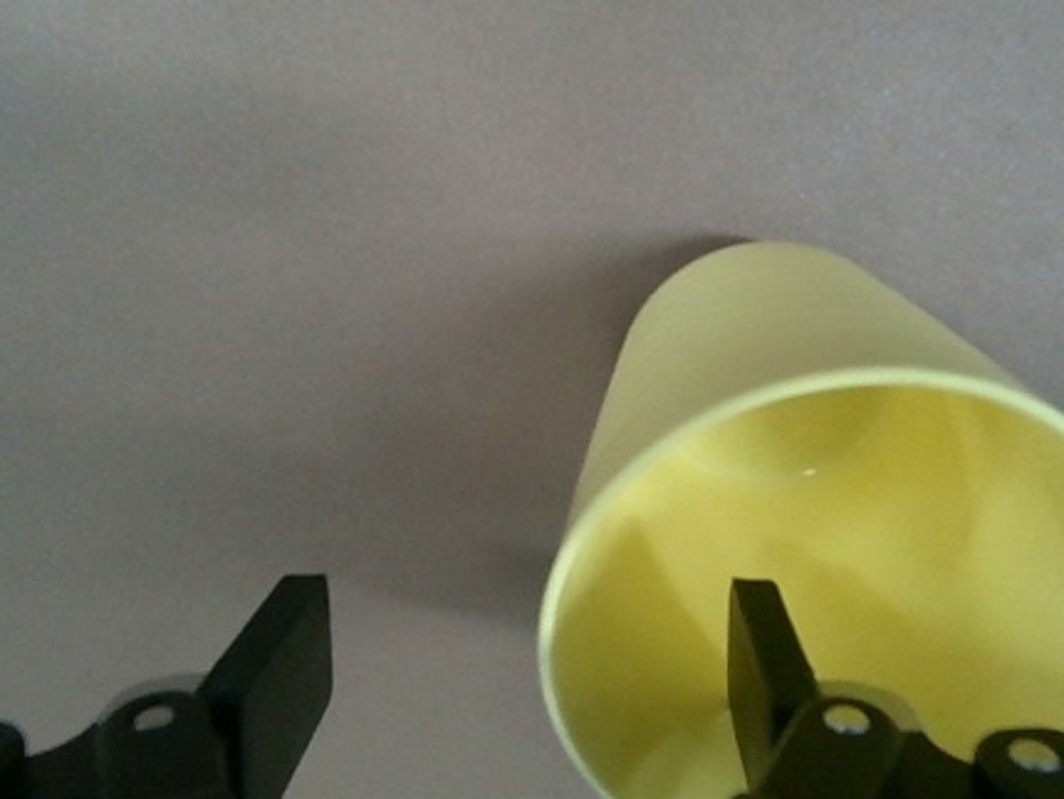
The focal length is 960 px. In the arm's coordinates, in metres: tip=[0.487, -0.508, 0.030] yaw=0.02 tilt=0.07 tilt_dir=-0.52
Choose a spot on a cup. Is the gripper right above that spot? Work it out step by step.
Cup: at (802, 434)
Going straight down, the gripper lands at: (526, 582)
Gap right in the image ≈ 0.052 m
Gap up in the image ≈ 0.034 m
Image right, in the arm's axes = (cos(yaw), sin(yaw)) = (cos(0.02), sin(0.02)) = (1.000, 0.020)
Image up, in the arm's axes = (-sin(yaw), cos(yaw)) = (-0.020, 1.000)
Move = gap right × image right + gap up × image up = 0.052 × (1.000, 0.020) + 0.034 × (-0.020, 1.000) = (0.051, 0.035) m
Target = tip + move = (0.487, -0.508) + (0.051, 0.035) = (0.538, -0.473) m
Length of the move = √(0.051² + 0.035²) = 0.062 m
Lined up (within 0.02 m)? 0.062 ≥ 0.02, so no
